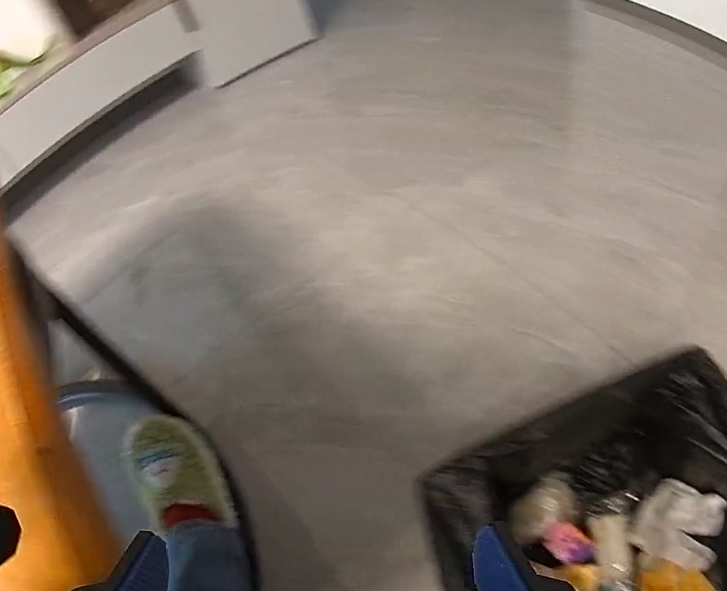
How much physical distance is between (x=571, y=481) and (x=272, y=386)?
44.0cm

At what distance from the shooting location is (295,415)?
2.237 feet

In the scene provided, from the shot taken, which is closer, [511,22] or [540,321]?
[540,321]

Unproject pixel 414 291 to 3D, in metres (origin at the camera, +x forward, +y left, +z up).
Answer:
(0.781, -0.080, 0.007)

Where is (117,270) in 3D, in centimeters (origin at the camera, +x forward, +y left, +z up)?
(98.6, 52.2, 7.3)

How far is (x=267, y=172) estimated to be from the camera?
1073mm

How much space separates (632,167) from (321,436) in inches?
31.96

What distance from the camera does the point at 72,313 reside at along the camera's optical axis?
46.9cm

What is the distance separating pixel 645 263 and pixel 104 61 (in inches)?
53.23

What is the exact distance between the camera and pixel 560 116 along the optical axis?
104.0 centimetres

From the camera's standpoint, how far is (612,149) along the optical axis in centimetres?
94.5

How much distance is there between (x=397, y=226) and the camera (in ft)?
2.89

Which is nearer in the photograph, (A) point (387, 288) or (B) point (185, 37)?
(A) point (387, 288)

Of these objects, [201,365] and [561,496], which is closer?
[561,496]

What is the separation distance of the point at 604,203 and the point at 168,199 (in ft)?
3.05

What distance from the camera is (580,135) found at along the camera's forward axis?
98.6cm

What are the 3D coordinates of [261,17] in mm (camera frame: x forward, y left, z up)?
(1367, 285, 889)

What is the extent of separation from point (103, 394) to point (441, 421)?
19.28 inches

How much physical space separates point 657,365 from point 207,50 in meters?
1.42

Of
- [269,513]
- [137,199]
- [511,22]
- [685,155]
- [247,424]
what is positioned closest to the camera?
[269,513]

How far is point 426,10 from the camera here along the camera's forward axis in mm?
1589

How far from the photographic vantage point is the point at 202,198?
42.09 inches

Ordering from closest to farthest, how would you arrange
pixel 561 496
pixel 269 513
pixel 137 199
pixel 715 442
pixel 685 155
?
pixel 715 442 → pixel 561 496 → pixel 269 513 → pixel 685 155 → pixel 137 199
